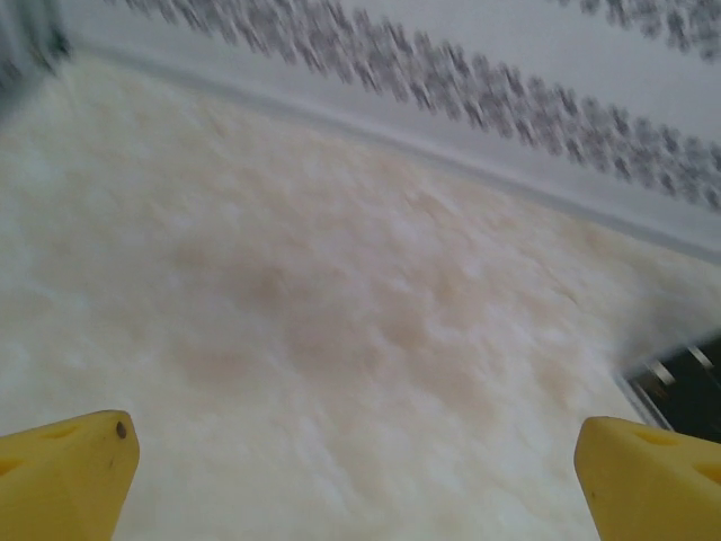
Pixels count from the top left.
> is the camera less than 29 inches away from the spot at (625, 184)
yes
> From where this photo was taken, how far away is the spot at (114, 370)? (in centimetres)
27.6 centimetres
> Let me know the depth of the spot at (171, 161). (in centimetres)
38.4 centimetres
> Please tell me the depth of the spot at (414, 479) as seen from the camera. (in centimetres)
28.6 centimetres
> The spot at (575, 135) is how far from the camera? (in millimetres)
464 millimetres
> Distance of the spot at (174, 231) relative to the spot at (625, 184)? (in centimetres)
48.1 centimetres
